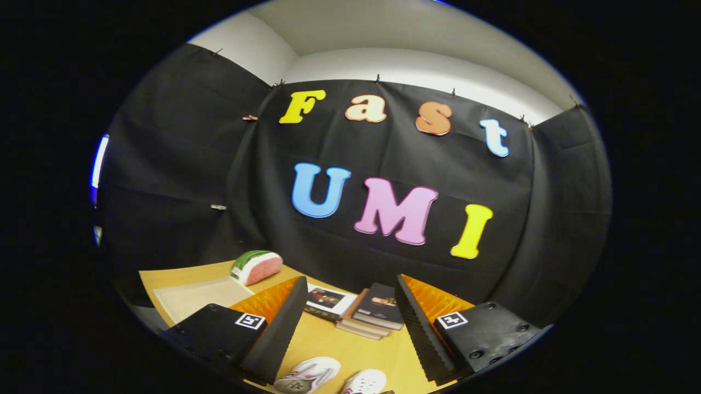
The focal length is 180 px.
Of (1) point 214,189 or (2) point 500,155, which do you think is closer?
(2) point 500,155

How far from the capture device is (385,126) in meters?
0.872

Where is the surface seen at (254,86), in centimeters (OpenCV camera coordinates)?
(-80.3, -107.8, 94.9)

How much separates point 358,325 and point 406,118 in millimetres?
1084

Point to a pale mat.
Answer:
[194, 297]

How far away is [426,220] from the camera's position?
806 mm

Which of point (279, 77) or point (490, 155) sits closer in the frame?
point (490, 155)

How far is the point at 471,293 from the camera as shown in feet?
2.314

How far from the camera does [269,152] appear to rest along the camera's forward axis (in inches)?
40.87

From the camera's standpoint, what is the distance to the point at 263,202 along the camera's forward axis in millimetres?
1002

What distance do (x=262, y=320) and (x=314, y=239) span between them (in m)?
0.906

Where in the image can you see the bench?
(322, 339)

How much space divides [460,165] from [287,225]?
100.6 centimetres

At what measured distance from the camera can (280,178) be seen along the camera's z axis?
1019 millimetres

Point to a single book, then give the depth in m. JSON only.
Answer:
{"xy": [328, 301], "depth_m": 0.550}

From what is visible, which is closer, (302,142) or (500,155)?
(500,155)

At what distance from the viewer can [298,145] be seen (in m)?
1.002

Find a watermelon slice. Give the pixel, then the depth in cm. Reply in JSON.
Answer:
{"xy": [256, 266], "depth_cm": 59.7}

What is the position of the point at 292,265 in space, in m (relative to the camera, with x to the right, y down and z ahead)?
(-0.371, 0.409, 0.948)

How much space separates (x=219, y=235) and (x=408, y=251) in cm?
122.9

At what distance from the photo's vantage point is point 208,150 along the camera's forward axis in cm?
82.3
